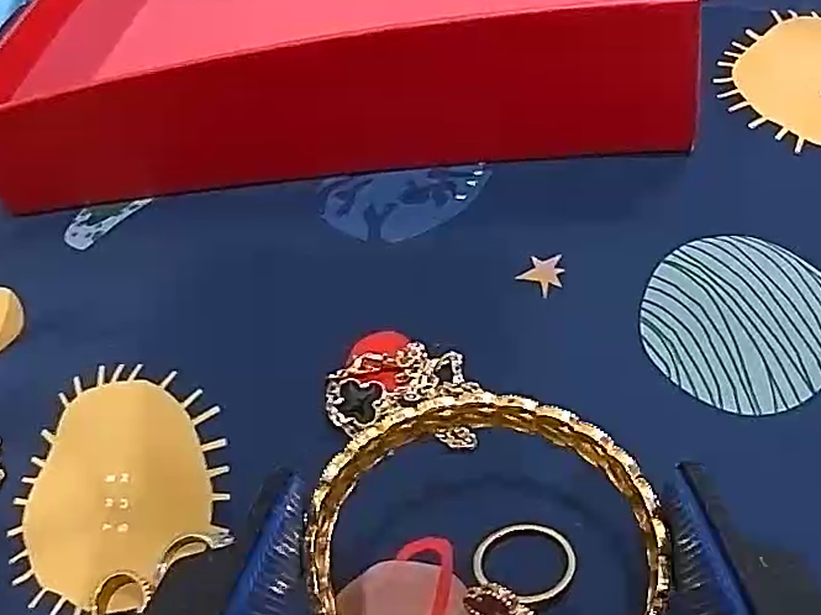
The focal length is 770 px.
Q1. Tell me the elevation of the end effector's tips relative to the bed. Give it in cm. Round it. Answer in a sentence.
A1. I'd estimate 3 cm.

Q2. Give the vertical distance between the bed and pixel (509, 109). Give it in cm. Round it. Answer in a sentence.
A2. It's 2 cm up.

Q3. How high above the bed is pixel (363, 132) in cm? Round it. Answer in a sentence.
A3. Its height is 2 cm.

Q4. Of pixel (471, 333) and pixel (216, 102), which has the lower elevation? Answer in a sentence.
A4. Pixel (471, 333) is lower.

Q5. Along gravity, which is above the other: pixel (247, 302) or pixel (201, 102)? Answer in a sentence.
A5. Pixel (201, 102) is higher.

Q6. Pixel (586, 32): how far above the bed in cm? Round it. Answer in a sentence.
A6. It's 4 cm up.

